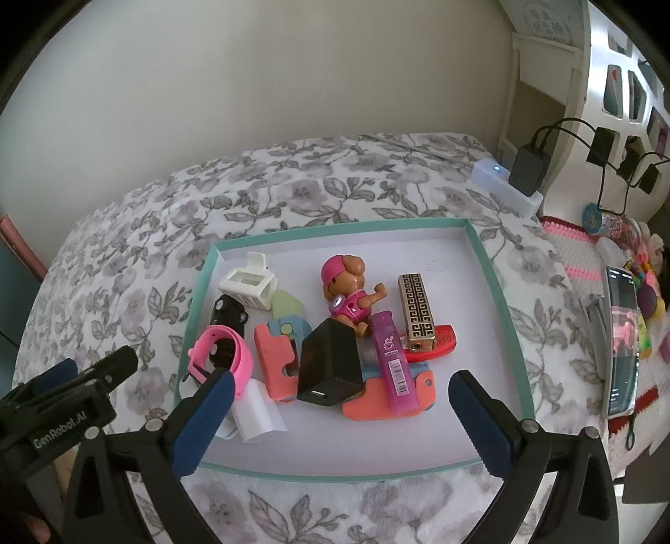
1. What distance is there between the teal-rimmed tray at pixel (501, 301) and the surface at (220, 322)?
257 mm
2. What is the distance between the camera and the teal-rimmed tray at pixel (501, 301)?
203 mm
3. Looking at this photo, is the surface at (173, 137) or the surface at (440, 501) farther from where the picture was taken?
the surface at (173, 137)
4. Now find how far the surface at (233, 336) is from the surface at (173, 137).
585 mm
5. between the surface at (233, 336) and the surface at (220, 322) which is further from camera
the surface at (220, 322)
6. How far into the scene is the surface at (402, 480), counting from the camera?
157 mm
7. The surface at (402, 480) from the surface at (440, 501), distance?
39 mm
